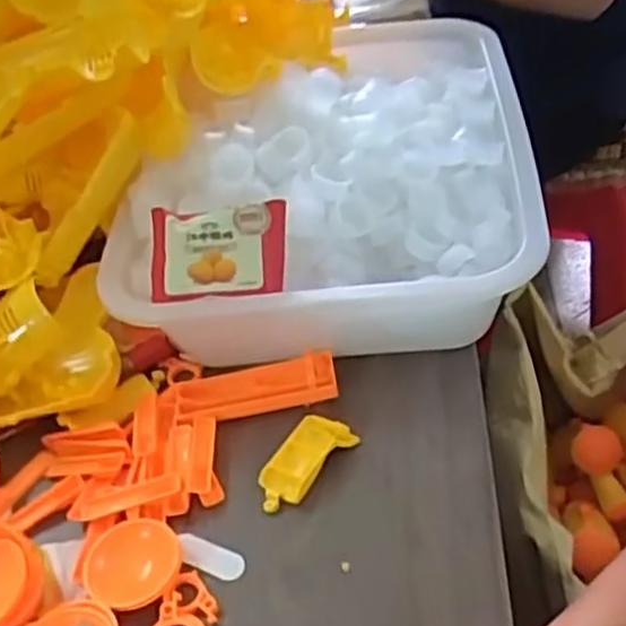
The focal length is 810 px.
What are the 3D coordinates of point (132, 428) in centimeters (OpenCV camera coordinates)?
(-12.1, 7.8, 55.1)

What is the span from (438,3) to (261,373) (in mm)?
674

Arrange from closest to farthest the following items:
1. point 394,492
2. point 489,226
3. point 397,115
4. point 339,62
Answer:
1. point 394,492
2. point 489,226
3. point 397,115
4. point 339,62

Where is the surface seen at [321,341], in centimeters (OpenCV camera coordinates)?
(0.6, 2.0, 54.8)

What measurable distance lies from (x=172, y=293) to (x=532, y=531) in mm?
434

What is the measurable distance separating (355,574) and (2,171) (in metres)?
0.377

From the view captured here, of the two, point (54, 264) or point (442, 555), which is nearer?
point (442, 555)

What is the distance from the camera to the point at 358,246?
0.552 meters

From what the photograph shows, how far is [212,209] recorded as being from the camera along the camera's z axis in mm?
530

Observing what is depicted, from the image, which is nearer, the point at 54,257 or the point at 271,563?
the point at 271,563

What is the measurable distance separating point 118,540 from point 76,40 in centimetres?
36.3

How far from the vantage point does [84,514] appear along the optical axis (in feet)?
1.652

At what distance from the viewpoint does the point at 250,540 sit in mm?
485

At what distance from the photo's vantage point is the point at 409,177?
579 millimetres

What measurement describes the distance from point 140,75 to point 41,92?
7.0cm

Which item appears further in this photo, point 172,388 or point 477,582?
point 172,388

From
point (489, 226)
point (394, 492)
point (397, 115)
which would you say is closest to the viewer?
point (394, 492)

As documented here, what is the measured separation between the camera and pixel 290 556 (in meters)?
0.472

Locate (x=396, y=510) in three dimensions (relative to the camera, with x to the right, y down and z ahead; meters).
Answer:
(0.050, 0.118, 0.477)

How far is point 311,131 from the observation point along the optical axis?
0.603m

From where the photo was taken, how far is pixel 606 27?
962mm

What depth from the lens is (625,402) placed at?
1.021 metres

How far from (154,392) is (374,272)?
0.176 metres
